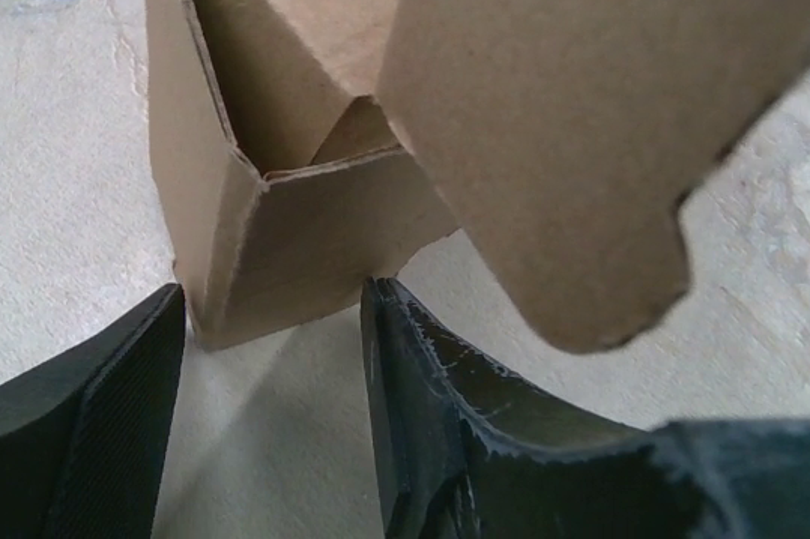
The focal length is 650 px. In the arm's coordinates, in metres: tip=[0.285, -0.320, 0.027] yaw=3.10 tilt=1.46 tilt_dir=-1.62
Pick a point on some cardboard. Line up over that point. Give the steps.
Cardboard: at (281, 234)
Spot straight below the gripper: (281, 290)
Error right in the image: about 0.000 m
Error up in the image: about -0.013 m (as if seen from straight overhead; perspective puts the point's pixel above the landing spot)
Image right, in the arm's axes = (cos(yaw), sin(yaw)) = (cos(3.10), sin(3.10)) = (-0.999, 0.042)
Image up, in the arm's axes = (-sin(yaw), cos(yaw)) = (-0.042, -0.999)
Move = error right * image right + error up * image up = 0.000 * (-0.999, 0.042) + (-0.013) * (-0.042, -0.999) = (0.001, 0.013) m
Goal = tip + move = (0.285, -0.320) + (0.001, 0.013) = (0.286, -0.307) m
Length of the move = sqrt(0.001^2 + 0.013^2) = 0.013 m
Lined up before the move (within 0.02 m)? 0.013 < 0.02, so yes
